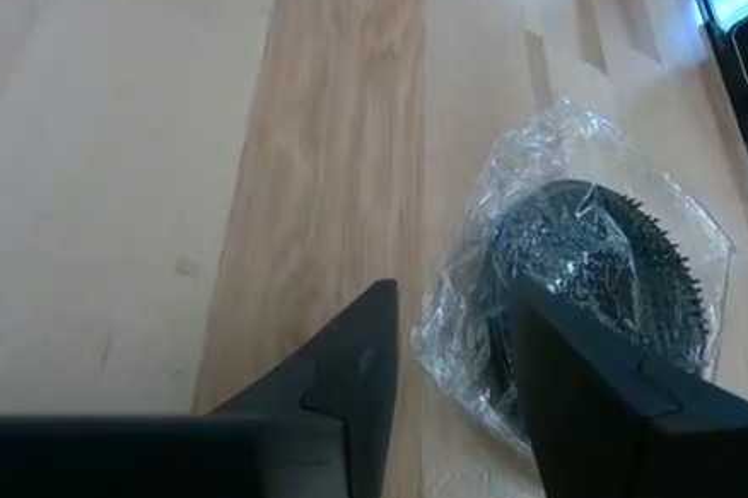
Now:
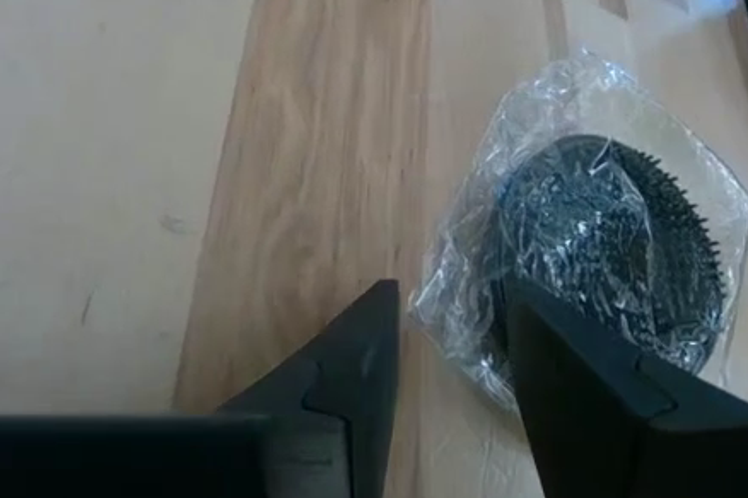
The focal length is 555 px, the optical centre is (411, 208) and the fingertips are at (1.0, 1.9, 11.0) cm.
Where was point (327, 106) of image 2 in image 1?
[330, 156]
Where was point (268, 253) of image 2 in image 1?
[277, 294]
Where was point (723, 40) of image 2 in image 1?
[695, 89]
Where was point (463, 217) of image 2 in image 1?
[459, 257]
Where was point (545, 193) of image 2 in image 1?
[535, 235]
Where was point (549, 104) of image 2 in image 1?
[536, 151]
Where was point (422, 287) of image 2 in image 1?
[423, 324]
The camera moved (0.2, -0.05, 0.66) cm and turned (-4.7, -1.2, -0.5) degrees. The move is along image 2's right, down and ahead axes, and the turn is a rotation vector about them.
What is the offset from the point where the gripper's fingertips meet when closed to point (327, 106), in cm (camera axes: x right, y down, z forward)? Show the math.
In image 1: (330, 156)
Lens distortion: small
With the camera's turn undone = (330, 156) rotated by (4.7, 1.2, 0.5) degrees = (342, 109)
Parallax in x = 342 - 327 = 15 px
Pixels from centre = 342 - 411 = -69 px
Depth = (focal length * move right - pixels from centre * move ahead) / parallax = (555 * 0.2 - (-69) * 0.66) / 15 = (111 - (-45.54)) / 15 = 156.54 / 15 = 10.4 cm
Right of the camera = (x - centre x) * depth / focal length = (327 - 411) * 10.4 / 555 = -1.6 cm
Down from the camera = (y - centre y) * depth / focal length = (106 - 208) * 10.4 / 555 = -1.9 cm
Offset = (right, down, depth) - fingertips = (-1.6, -1.9, 10.4) - (1.0, 1.9, 11.0) = (-2.6, -3.8, -0.6) cm
Between the fingers? no
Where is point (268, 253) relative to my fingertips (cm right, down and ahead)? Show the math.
In image 1: (277, 294)
Lens distortion: small
With the camera's turn undone = (277, 294) rotated by (4.7, 1.2, 0.5) degrees = (290, 246)
Parallax in x = 290 - 268 = 22 px
Pixels from centre = 290 - 411 = -121 px
Depth = (focal length * move right - pixels from centre * move ahead) / parallax = (555 * 0.2 - (-121) * 0.66) / 22 = (111 - (-79.86)) / 22 = 190.86 / 22 = 8.7 cm
Right of the camera = (x - centre x) * depth / focal length = (268 - 411) * 8.7 / 555 = -2.2 cm
Down from the camera = (y - centre y) * depth / focal length = (253 - 208) * 8.7 / 555 = 0.7 cm
Offset = (right, down, depth) - fingertips = (-2.2, 0.7, 8.7) - (1.0, 1.9, 11.0) = (-3.2, -1.2, -2.3) cm
Between the fingers? no
